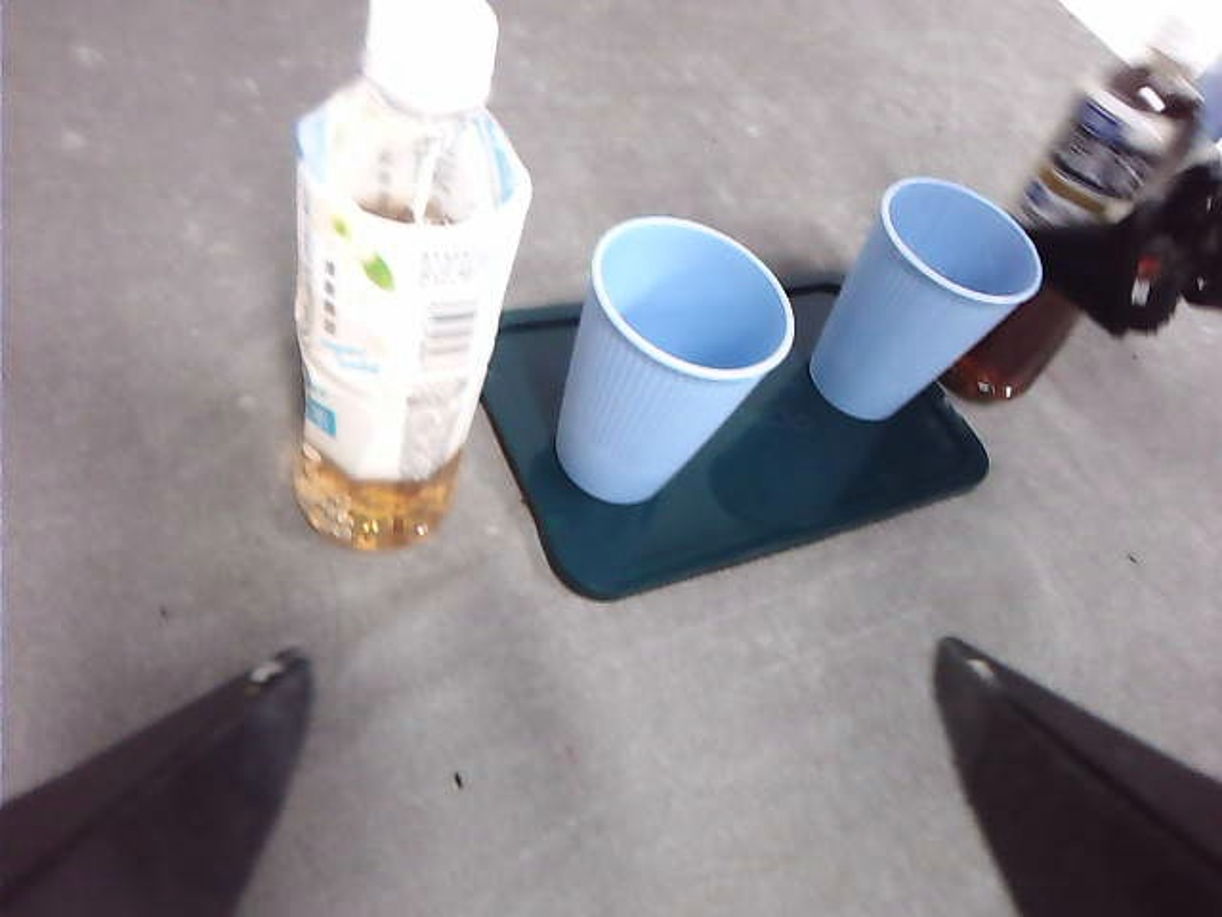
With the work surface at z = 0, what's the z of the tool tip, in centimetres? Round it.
22cm

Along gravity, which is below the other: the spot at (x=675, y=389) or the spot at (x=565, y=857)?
the spot at (x=565, y=857)

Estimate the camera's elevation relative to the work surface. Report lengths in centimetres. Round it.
33cm

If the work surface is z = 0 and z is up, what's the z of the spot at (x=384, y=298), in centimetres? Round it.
15cm

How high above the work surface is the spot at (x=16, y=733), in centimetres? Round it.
0cm

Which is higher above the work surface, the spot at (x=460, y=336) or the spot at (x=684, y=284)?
the spot at (x=460, y=336)

